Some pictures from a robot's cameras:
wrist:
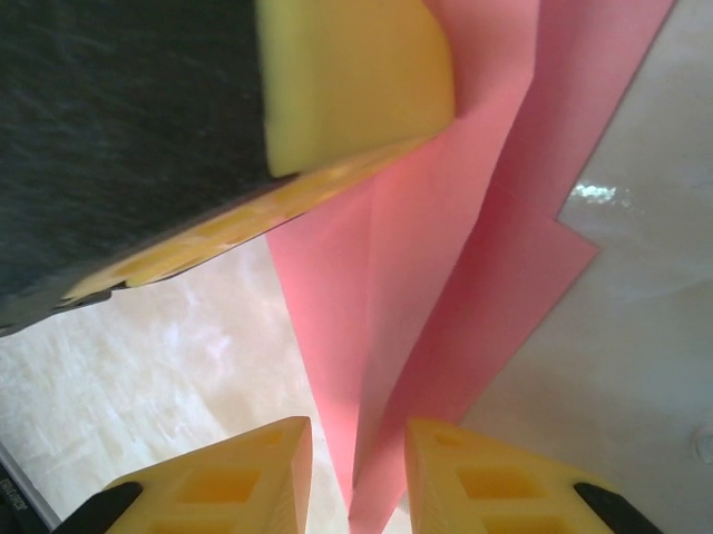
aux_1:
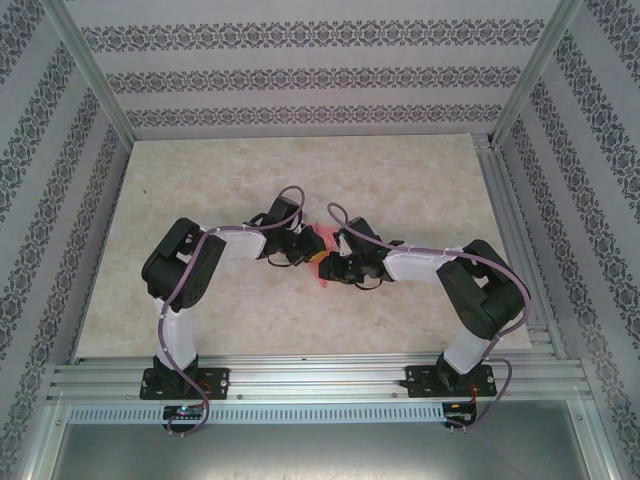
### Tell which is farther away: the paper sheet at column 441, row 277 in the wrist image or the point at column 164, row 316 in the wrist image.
The point at column 164, row 316 in the wrist image.

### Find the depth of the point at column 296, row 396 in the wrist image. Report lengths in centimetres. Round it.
Around 13 centimetres.

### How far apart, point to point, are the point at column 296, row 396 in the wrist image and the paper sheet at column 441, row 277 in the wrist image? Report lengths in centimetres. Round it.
Around 6 centimetres.

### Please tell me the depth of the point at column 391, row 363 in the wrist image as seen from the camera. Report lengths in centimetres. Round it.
Around 10 centimetres.

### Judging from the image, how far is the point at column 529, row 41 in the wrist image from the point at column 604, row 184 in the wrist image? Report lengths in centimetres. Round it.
Around 3 centimetres.

